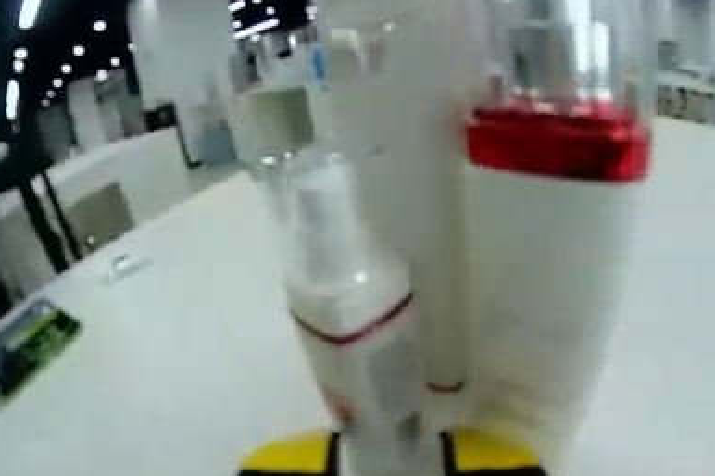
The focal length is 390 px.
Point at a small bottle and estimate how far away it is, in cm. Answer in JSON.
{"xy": [351, 300], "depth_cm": 8.6}
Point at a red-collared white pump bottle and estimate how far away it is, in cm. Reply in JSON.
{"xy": [558, 137], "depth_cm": 6.0}
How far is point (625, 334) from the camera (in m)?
0.177
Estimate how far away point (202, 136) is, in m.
3.702
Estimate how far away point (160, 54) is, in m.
3.239
